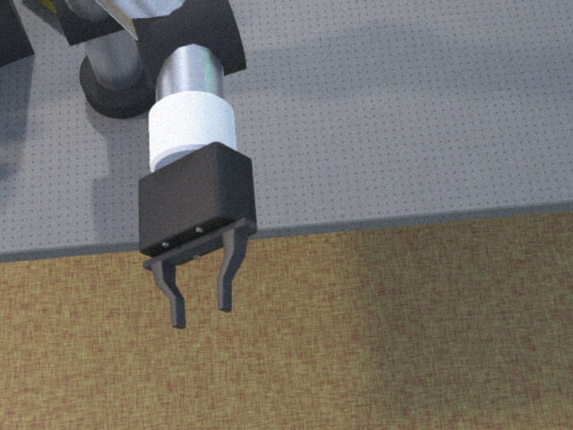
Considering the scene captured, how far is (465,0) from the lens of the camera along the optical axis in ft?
3.599

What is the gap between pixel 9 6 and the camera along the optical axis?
0.988 metres

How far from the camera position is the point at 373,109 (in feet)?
3.407

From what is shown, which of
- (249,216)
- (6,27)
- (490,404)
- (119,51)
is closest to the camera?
(249,216)

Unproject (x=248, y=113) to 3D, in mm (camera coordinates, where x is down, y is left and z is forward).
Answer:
(-119, 45, 1039)

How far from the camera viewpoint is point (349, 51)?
1070mm

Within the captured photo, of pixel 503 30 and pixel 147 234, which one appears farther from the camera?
pixel 503 30

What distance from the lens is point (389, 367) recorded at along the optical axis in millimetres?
1744

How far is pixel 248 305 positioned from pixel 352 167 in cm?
83.8

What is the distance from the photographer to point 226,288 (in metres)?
0.623

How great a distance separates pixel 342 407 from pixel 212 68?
1.135 metres

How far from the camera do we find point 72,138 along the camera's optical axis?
1.030 metres

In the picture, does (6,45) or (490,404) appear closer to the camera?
(6,45)

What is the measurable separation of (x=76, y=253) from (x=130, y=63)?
220 millimetres

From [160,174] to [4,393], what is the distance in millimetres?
1216

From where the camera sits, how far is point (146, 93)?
1014 millimetres

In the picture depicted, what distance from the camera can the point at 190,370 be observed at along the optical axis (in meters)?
1.748

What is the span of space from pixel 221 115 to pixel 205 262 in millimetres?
1176

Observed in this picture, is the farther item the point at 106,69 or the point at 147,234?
the point at 106,69

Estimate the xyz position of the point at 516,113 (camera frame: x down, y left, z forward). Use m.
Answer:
(-0.118, -0.268, 1.034)

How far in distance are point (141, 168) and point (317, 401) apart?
850mm

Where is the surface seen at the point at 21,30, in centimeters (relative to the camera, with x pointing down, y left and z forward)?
(-21.4, 30.8, 102.9)

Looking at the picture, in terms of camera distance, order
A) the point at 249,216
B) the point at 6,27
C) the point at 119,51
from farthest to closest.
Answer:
the point at 6,27
the point at 119,51
the point at 249,216
